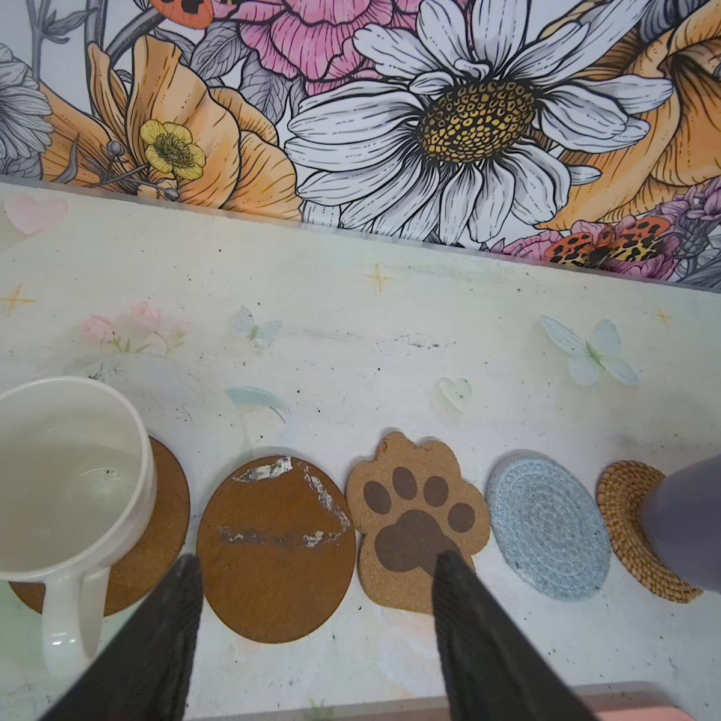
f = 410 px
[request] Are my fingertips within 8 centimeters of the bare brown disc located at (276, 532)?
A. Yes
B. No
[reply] B.
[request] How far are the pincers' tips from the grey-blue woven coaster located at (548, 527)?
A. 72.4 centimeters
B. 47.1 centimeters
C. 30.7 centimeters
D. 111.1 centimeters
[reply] C.
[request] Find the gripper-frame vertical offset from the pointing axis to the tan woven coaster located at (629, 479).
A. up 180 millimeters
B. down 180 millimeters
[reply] B.
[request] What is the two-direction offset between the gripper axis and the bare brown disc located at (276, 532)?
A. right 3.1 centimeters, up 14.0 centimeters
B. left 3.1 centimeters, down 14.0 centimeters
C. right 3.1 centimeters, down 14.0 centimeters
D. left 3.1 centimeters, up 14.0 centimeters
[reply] B.
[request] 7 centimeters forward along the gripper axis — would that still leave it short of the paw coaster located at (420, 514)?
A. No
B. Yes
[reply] B.
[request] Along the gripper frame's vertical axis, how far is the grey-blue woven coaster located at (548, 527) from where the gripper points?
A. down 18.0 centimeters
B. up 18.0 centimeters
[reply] A.
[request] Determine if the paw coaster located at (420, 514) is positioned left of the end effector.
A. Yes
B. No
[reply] B.
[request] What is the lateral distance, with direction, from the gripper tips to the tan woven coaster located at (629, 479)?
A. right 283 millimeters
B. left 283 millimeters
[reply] A.
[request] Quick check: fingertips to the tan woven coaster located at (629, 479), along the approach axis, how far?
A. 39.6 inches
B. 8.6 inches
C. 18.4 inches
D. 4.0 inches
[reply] B.
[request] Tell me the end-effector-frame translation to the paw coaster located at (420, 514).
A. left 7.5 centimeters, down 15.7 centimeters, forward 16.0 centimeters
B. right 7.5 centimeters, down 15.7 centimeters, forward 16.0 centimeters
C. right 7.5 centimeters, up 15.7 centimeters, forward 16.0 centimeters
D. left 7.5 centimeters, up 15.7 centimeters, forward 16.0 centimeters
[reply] B.
